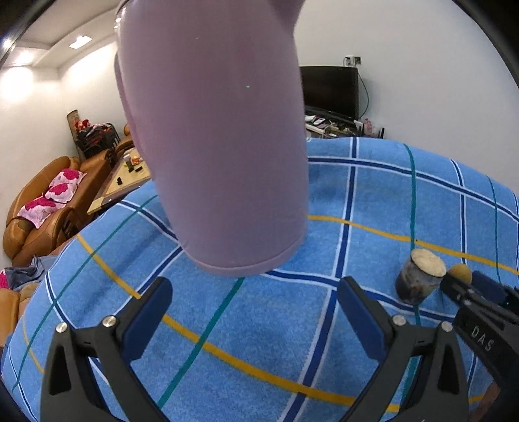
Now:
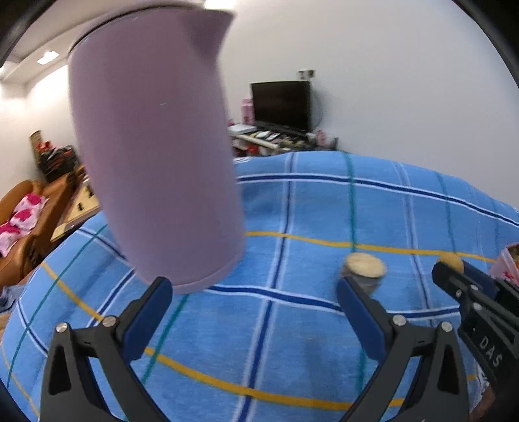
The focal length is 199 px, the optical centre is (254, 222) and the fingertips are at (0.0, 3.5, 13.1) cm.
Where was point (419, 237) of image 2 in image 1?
[469, 241]
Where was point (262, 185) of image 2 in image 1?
[324, 167]
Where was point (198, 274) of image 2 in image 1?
[255, 257]
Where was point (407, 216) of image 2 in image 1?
[462, 218]
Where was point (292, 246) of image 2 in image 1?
[354, 235]
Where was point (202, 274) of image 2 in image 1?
[260, 257]
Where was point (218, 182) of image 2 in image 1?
[287, 158]
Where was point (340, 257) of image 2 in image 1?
[401, 251]
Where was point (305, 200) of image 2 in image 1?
[367, 188]
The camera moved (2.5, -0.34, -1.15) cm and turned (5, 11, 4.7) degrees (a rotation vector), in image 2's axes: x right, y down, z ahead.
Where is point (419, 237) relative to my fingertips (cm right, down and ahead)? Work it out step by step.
Match in image 1: (469, 241)
Lens distortion: too large to triangulate
Depth ≈ 17.7 cm
Right of the camera ≈ 19.9 cm
Down from the camera ≈ 1.8 cm
Offset = (right, down, depth) - fingertips = (19.9, 1.8, 17.7) - (0.0, 3.5, 13.1) = (19.9, -1.7, 4.6) cm
Between the fingers? no
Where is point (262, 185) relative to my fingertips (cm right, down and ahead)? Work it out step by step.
Match in image 1: (324, 167)
Lens distortion: too large to triangulate
Depth ≈ 25.1 cm
Right of the camera = (x - centre x) * depth / focal length = (262 - 254) * 25.1 / 199 = 1.0 cm
Down from the camera = (y - centre y) * depth / focal length = (185 - 222) * 25.1 / 199 = -4.7 cm
Offset = (right, down, depth) - fingertips = (1.0, -4.7, 25.1) - (0.0, 3.5, 13.1) = (1.0, -8.2, 12.0) cm
Between the fingers? no
